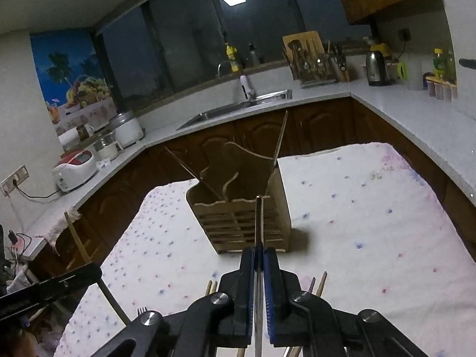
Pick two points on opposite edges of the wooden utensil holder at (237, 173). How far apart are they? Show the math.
Physical size: about 18.9 cm
Opposite edges: (236, 144), (240, 250)
Apparent size = sqrt((240 - 236)^2 + (250 - 144)^2) = 106 px
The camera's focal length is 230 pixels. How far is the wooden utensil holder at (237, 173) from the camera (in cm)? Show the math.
Distance from the camera = focal length * physical size / apparent size = 230 * 18.9 / 106 = 41.0 cm
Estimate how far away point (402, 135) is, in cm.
59.6
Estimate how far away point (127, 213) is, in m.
1.291
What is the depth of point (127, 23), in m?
1.572
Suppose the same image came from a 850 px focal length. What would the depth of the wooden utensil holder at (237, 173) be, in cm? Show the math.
Distance from the camera = focal length * physical size / apparent size = 850 * 18.9 / 106 = 151.6 cm
